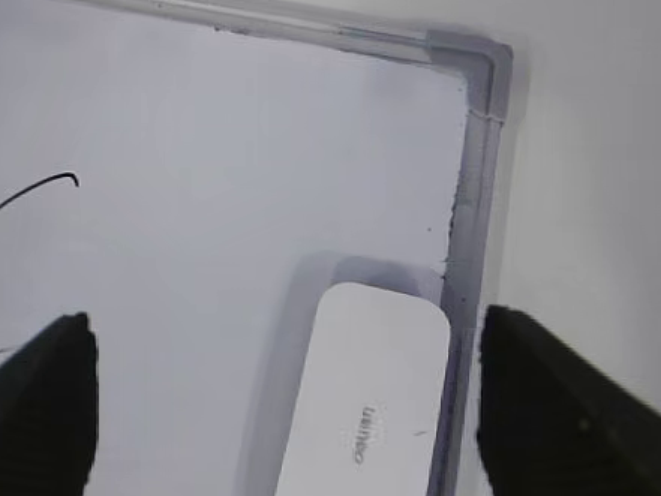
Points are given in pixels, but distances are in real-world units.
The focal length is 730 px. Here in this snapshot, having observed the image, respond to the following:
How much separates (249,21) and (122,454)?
9.18 inches

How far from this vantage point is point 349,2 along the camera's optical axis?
40.9 cm

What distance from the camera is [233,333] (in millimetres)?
359

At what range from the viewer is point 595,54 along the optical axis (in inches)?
16.05

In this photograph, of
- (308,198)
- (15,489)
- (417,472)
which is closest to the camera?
(15,489)

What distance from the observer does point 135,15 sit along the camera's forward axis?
0.40m

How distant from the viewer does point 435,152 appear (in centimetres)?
38.3

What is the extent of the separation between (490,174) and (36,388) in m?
0.32

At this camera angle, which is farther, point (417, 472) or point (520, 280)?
point (520, 280)

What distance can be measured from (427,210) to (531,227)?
55 millimetres

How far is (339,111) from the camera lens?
1.270ft

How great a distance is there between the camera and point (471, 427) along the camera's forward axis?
0.36m

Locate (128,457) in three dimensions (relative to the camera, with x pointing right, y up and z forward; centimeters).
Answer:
(-9.4, -9.7, 34.5)

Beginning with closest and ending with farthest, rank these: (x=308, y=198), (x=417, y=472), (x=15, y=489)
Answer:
(x=15, y=489) < (x=417, y=472) < (x=308, y=198)

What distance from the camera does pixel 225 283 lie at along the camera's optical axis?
14.35 inches

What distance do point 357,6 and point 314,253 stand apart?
146 mm

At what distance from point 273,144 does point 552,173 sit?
5.78 inches

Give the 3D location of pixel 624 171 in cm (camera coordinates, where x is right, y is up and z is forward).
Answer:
(15.3, 4.0, 39.3)

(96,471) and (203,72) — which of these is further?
(203,72)

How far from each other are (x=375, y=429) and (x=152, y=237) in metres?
0.14

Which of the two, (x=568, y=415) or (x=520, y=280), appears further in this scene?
(x=520, y=280)

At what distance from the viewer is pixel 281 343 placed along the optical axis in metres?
0.36

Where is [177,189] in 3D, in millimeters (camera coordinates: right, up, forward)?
(-79, 30, 375)
